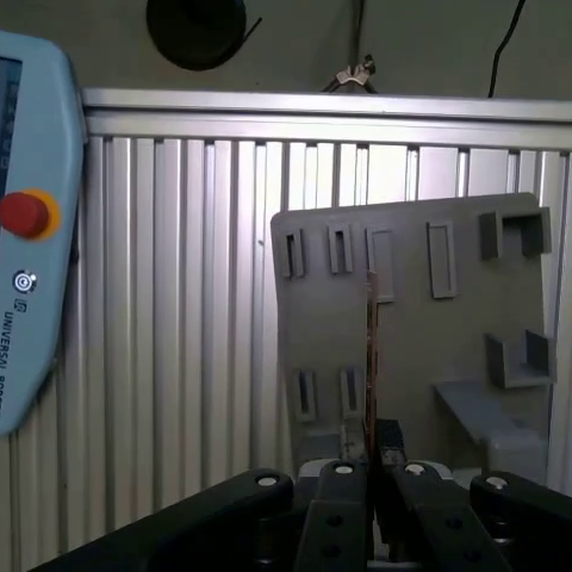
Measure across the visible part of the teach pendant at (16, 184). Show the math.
True size ≈ 28.3 cm
Opposite edges: (16, 35), (16, 427)
Size in pixels = 427 - 35 = 392 px
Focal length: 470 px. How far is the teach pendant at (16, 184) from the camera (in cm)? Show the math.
Depth = focal length · true size / size in pixels = 470 · 28.3 / 392 = 33.9 cm
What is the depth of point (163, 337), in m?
0.376
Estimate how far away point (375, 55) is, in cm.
112.3
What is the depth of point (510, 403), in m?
0.374
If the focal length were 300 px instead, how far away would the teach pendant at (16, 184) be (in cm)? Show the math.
Depth = focal length · true size / size in pixels = 300 · 28.3 / 392 = 21.7 cm
